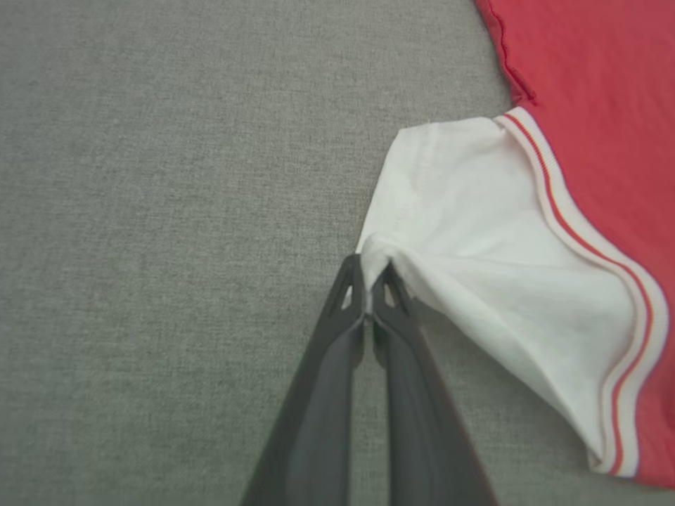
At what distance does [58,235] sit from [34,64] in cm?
10.4

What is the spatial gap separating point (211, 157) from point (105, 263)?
0.06 meters

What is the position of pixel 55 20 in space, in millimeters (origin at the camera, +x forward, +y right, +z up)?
(184, -156, 129)

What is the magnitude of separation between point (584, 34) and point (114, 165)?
0.904 feet

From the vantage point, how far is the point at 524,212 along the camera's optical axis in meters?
0.14

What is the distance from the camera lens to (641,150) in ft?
0.53

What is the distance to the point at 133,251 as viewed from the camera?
0.426 feet

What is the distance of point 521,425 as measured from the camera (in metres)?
0.12

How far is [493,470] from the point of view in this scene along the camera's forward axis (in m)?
0.11

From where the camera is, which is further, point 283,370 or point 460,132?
point 460,132

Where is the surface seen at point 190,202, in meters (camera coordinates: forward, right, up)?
(0.138, -0.058, 0.020)

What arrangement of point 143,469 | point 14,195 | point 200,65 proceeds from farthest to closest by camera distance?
point 200,65 → point 14,195 → point 143,469

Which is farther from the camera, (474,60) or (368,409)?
(474,60)

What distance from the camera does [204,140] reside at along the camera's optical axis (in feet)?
0.49

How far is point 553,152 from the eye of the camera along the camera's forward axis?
0.502ft

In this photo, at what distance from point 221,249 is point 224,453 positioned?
6.9 centimetres

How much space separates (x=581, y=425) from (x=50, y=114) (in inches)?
9.75

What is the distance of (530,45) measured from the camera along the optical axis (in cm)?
19.2

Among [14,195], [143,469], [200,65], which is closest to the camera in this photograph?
[143,469]

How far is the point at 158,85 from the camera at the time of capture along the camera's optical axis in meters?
0.16

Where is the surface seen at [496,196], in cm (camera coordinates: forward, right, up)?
(14.3, 6.8, 2.4)

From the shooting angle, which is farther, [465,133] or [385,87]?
[385,87]

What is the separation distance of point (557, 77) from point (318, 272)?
0.18 metres
